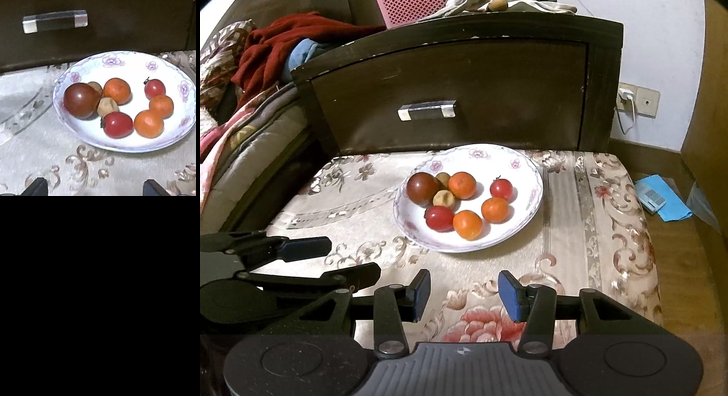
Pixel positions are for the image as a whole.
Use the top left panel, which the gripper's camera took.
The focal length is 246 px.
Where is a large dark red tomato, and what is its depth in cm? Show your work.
Pixel: (81, 100)
Opposite edges: (63, 92), (97, 105)
Span in the image = √((97 - 63)² + (105 - 92)²) = 36 px
Physical span ≈ 4.1 cm
Depth = focal length × physical span / span in the image = 246 × 4.1 / 36 = 28.0 cm
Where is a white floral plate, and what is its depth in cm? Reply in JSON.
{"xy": [172, 76], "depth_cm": 32.6}
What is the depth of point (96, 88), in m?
0.304
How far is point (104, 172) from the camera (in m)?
0.259
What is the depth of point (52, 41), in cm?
34.8
